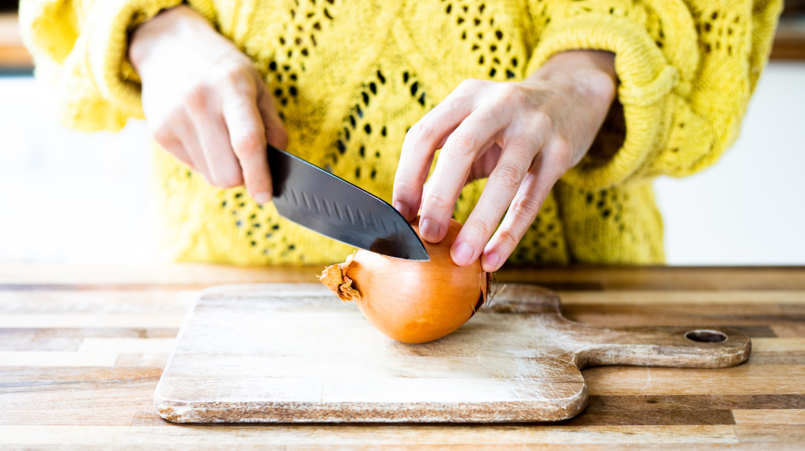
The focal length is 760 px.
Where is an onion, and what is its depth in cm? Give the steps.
Location: (412, 290)
Endpoints: (322, 282), (486, 293)
Span in pixels = √((486 - 322)² + (293 - 282)²) = 164 px
Real span ≈ 10.2 cm
Depth = focal length · real span / span in pixels = 760 · 10.2 / 164 = 47.3 cm
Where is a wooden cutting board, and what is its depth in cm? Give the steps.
Location: (396, 376)
Endpoints: (163, 372), (746, 356)
Span in pixels = √((746 - 163)² + (372 - 356)²) = 583 px
Real span ≈ 37.2 cm
Depth = focal length · real span / span in pixels = 760 · 37.2 / 583 = 48.5 cm
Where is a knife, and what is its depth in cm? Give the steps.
Location: (340, 209)
Endpoints: (268, 164), (429, 257)
Span in pixels = √((429 - 268)² + (257 - 164)²) = 186 px
Real span ≈ 12.0 cm
Depth = focal length · real span / span in pixels = 760 · 12.0 / 186 = 49.0 cm
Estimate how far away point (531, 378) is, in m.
0.465
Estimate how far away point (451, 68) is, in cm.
57.8
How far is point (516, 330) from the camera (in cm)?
51.8
